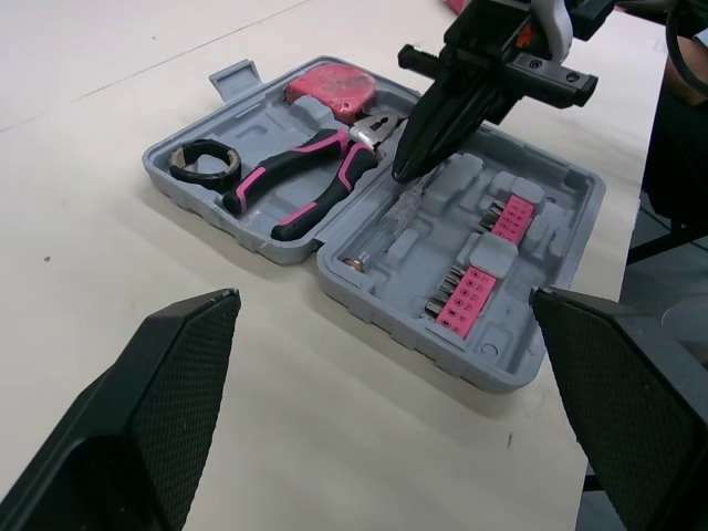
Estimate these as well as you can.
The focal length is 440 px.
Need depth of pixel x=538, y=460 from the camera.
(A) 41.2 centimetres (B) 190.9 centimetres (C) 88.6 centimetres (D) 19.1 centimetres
(D) 19.1 centimetres

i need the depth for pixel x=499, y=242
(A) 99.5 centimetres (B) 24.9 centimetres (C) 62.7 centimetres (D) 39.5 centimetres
(B) 24.9 centimetres

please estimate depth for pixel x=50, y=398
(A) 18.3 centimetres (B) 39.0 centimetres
(A) 18.3 centimetres

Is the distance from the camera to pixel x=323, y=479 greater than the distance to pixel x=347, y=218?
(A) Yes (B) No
(B) No

